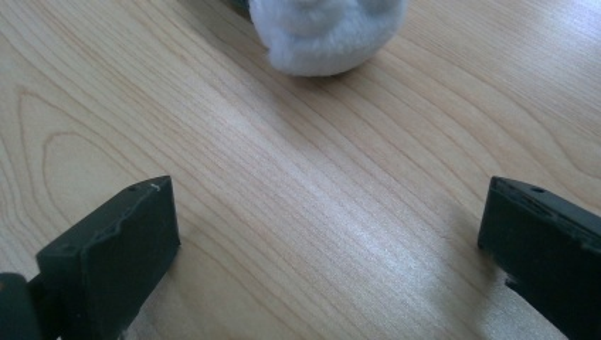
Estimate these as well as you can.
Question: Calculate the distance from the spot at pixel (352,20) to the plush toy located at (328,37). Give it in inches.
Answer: 0.4 inches

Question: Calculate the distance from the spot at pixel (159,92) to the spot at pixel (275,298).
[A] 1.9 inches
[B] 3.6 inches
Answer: B

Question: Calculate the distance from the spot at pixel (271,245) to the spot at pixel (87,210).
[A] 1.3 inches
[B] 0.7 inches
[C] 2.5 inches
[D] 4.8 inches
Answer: C

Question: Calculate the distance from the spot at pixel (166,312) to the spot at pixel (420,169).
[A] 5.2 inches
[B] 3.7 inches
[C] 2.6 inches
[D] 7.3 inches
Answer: B

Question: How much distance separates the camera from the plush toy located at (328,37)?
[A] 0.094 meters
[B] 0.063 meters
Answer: A

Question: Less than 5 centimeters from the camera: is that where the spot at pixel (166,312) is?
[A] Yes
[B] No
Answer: B

